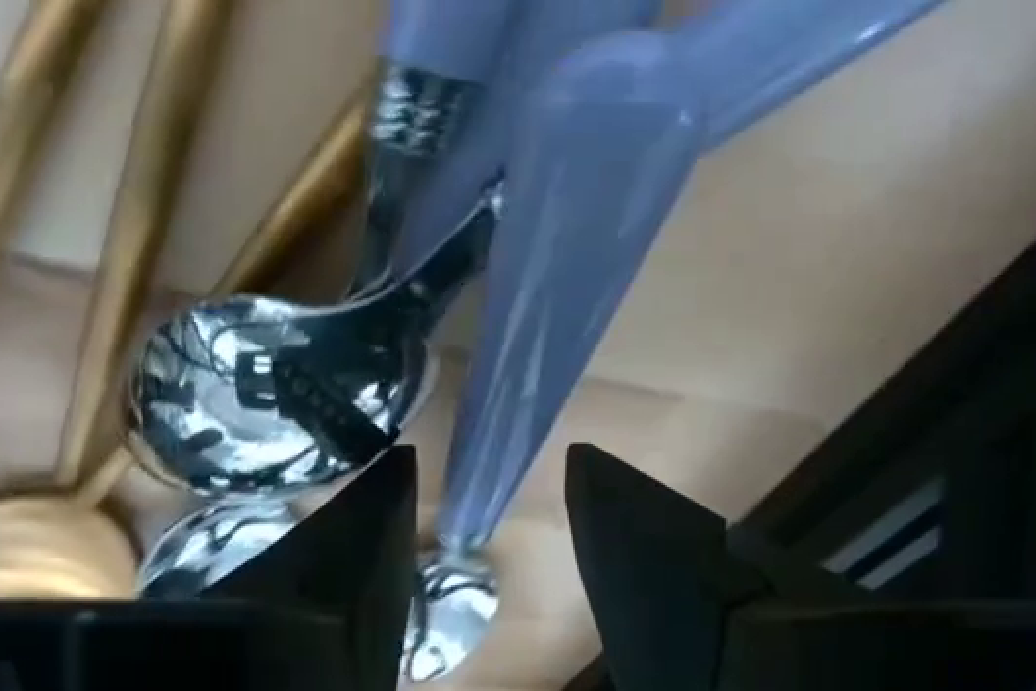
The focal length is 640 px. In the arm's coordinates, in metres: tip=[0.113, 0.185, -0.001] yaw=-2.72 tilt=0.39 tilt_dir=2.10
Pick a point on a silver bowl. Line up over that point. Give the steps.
Silver bowl: pixel (279, 393)
Where the gripper would land: (496, 423)
Offset right in the image: about -0.032 m
Offset up in the image: about 0.026 m
Image right, in the arm's axes = (cos(yaw), sin(yaw)) = (cos(-2.72), sin(-2.72)) = (-0.912, -0.409)
Image up, in the arm's axes = (-sin(yaw), cos(yaw)) = (0.409, -0.912)
Move = offset right * image right + offset up * image up = -0.032 * (-0.912, -0.409) + 0.026 * (0.409, -0.912) = (0.040, -0.011) m
Goal = tip + move = (0.113, 0.185) + (0.040, -0.011) = (0.153, 0.174) m
Distance to move = sqrt(0.040^2 + (-0.011)^2) = 0.041 m
Already lined up (within 0.02 m)? 0.041 >= 0.02, so no
